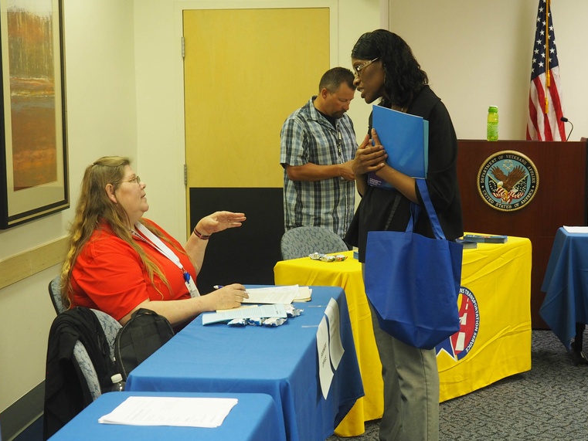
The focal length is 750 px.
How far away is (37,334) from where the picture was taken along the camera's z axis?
3702 mm

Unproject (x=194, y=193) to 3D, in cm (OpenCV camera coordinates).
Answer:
(-70, -19, 528)

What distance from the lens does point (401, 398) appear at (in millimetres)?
2456

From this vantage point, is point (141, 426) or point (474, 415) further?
point (474, 415)

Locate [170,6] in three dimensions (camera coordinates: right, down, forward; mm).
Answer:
(-850, -1471, 5134)

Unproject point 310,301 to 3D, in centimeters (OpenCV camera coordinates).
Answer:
(6, 28, 259)

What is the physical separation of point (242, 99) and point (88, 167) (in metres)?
2.60

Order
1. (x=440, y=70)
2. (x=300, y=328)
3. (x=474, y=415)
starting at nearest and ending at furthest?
1. (x=300, y=328)
2. (x=474, y=415)
3. (x=440, y=70)

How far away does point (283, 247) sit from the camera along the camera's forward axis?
11.6 feet

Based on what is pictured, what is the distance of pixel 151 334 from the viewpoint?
2.18m

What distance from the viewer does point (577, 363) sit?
4.29 meters

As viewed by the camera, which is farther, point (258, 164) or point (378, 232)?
point (258, 164)

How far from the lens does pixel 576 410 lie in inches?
141

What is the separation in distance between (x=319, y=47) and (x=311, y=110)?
1.18 metres

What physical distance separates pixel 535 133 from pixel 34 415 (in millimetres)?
4036

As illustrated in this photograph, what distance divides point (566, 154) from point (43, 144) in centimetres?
322

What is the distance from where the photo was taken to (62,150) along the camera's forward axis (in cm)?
385

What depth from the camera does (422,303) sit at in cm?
230

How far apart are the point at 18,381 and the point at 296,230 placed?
1488 millimetres

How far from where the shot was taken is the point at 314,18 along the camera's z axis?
5074 millimetres

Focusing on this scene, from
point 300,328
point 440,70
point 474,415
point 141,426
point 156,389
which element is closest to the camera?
point 141,426

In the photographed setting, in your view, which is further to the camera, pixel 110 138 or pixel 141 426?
pixel 110 138

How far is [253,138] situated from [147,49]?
0.95 meters
